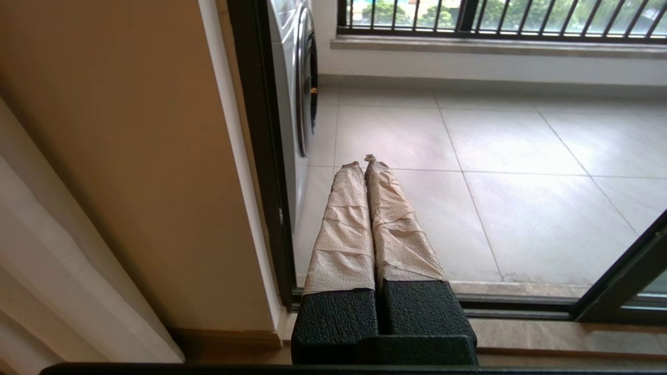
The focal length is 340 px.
[request] depth of the spot at pixel (525, 359)
1) 93 centimetres
2) 198 centimetres
3) 886 centimetres
4) 418 centimetres
[reply] 1
[request] Quick one: depth of the spot at pixel (426, 128)?
1) 174 centimetres
2) 360 centimetres
[reply] 1
[request] how far is it the spot at pixel (525, 359) to the spot at pixel (322, 92)
1) 163 centimetres
2) 61 centimetres
3) 265 centimetres
4) 100 centimetres
[reply] 1
[request] Estimate how far from the lens the spot at pixel (322, 92) is.
1) 203 centimetres
2) 119 centimetres
3) 41 centimetres
4) 70 centimetres
[reply] 1
